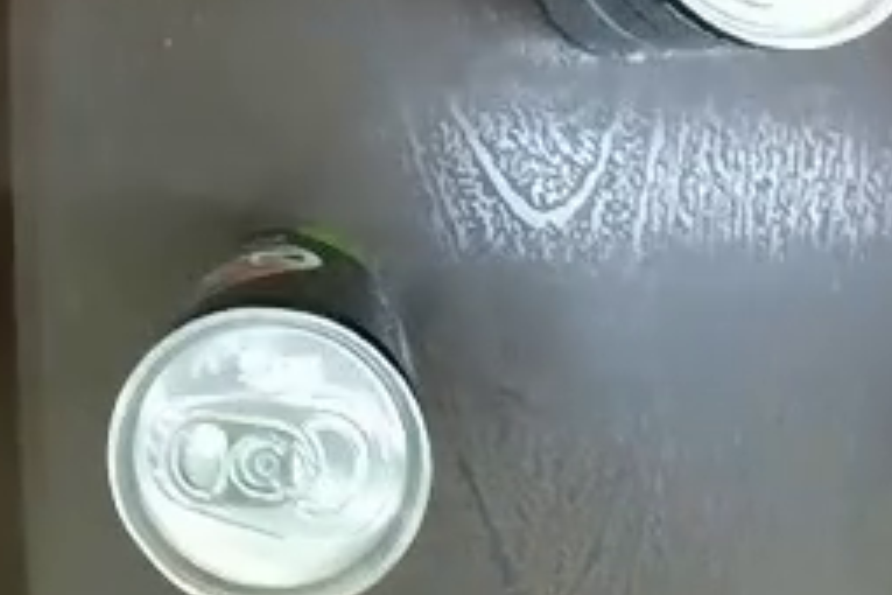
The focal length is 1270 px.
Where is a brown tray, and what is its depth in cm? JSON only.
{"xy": [725, 309], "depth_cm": 31.9}
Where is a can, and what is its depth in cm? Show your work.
Pixel: (264, 439)
Edge pixels: (176, 330), (401, 555)
Apparent span = √((401 − 176)² + (555 − 330)²) = 318 px
True span ≈ 5.2 cm
Distance from the camera = focal length × true span ÷ apparent span = 1270 × 5.2 ÷ 318 = 20.8 cm
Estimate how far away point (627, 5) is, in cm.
22.3
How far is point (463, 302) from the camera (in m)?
0.318
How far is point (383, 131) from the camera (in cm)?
30.8
